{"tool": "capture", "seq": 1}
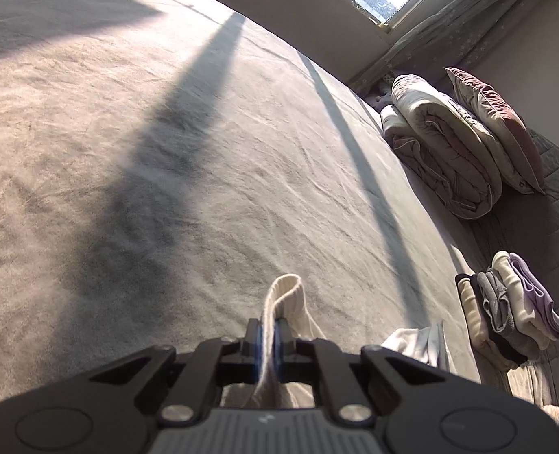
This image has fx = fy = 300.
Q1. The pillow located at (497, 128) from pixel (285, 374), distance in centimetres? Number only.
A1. 115.4

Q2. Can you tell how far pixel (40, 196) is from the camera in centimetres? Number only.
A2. 14.1

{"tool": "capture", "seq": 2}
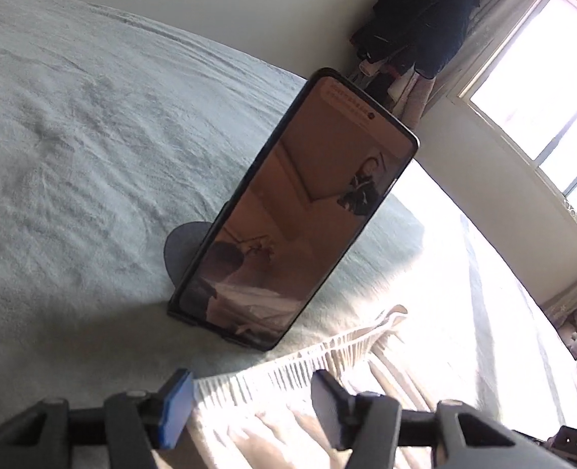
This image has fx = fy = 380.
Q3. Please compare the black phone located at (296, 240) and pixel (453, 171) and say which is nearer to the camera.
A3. black phone located at (296, 240)

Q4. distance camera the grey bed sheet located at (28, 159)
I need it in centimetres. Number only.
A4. 22.0

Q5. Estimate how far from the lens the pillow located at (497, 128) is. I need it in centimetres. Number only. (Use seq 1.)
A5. 84.0

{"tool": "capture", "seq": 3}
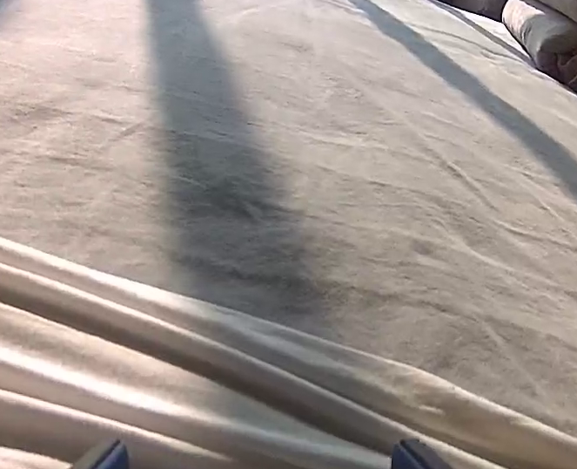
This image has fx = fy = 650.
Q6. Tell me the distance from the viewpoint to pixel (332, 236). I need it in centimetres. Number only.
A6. 31.3

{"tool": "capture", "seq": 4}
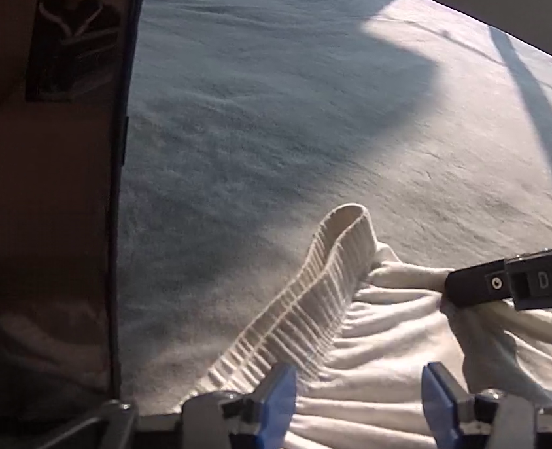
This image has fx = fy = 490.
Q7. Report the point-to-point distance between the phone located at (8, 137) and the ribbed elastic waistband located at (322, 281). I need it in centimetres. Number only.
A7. 13.3

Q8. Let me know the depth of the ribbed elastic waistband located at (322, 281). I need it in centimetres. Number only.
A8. 19.8

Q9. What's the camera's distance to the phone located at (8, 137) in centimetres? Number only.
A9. 10.8

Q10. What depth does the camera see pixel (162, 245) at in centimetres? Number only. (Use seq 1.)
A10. 18.2

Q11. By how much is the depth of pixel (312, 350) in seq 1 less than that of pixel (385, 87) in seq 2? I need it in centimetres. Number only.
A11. 225.1

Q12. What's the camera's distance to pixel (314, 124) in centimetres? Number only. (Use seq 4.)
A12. 35.5

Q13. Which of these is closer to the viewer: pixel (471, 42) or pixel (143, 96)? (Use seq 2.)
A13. pixel (143, 96)

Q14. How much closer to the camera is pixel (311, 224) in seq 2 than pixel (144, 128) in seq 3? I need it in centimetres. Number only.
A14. 15.1

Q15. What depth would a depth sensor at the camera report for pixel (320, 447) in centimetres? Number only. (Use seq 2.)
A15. 18.7

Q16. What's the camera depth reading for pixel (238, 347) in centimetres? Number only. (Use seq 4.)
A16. 17.5

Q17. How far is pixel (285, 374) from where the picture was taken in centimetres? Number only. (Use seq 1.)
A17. 9.6

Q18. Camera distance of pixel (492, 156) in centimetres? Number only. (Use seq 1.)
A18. 89.0

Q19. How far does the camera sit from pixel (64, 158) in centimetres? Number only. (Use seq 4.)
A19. 11.5

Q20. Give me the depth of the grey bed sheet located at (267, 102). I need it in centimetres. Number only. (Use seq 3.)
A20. 46.7

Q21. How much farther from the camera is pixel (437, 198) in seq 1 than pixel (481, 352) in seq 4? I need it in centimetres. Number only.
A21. 77.0

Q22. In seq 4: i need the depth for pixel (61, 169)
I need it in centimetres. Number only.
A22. 11.6

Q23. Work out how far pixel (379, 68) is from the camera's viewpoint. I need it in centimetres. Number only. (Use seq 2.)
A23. 224.4

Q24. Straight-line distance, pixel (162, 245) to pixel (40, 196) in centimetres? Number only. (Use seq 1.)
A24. 8.7

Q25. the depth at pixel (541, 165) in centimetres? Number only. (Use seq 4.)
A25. 42.0

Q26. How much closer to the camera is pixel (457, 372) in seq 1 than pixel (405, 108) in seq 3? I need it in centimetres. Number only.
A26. 21.6

